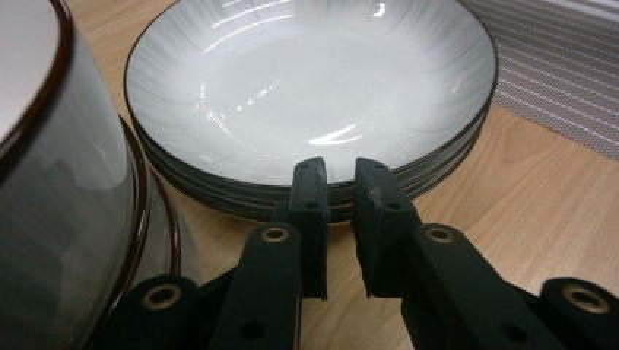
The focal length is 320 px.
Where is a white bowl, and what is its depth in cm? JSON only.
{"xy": [276, 83], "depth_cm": 19.8}
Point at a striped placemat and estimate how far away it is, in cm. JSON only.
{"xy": [555, 35], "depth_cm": 23.7}
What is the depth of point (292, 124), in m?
0.179
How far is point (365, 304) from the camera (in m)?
0.129
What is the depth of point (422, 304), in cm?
6.6
